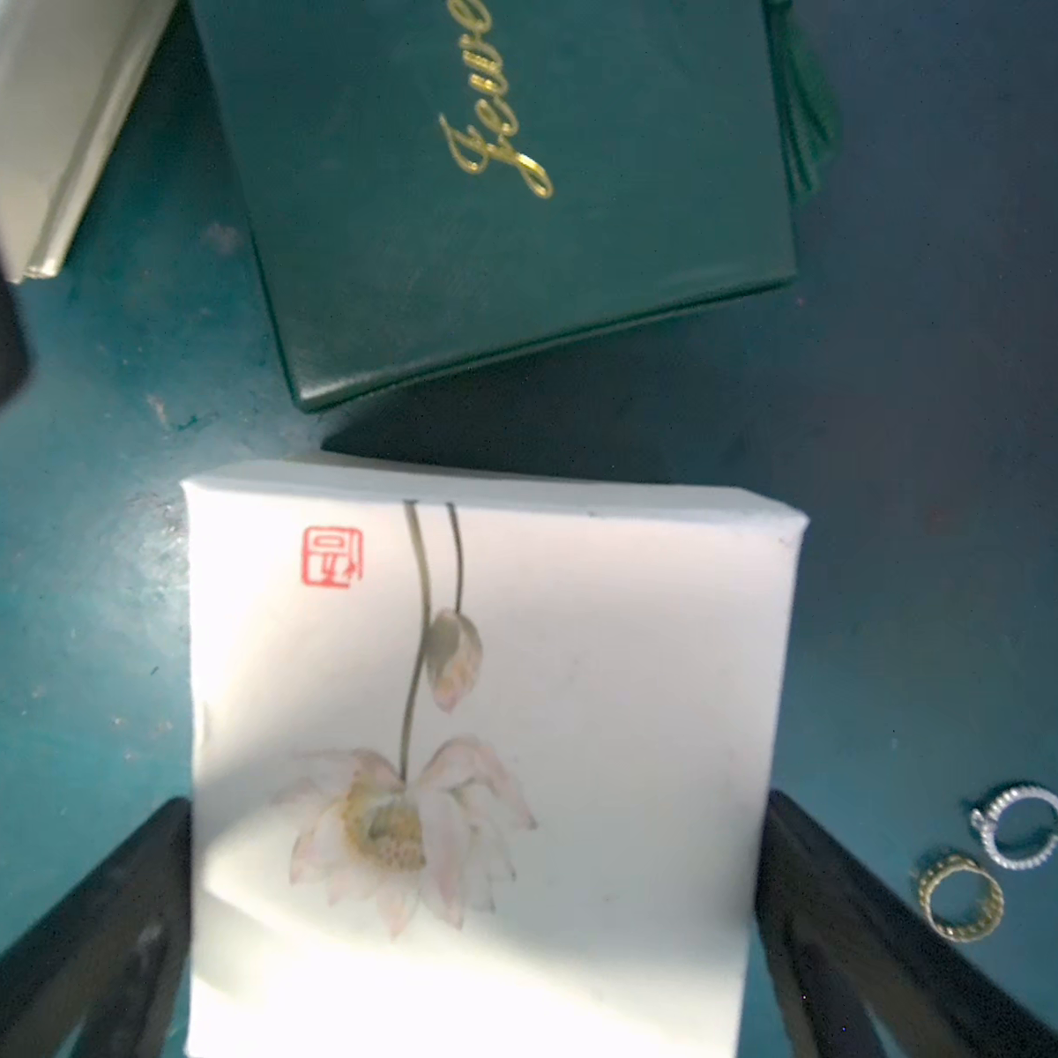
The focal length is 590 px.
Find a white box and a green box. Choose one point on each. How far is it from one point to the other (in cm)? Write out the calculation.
White box: pixel (510, 905), depth ≈ 8.5 cm
Green box: pixel (510, 170), depth ≈ 9.4 cm
Gap across the image ≈ 10.3 cm
Depth gap = 9.4 - 8.5 = 0.9 cm
Distance = √(gap across the image² + depth gap²) = √(10.3² + 0.9²) = 10.3 cm
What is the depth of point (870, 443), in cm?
13.0
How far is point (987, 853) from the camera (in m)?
0.144
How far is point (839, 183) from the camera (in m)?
0.122
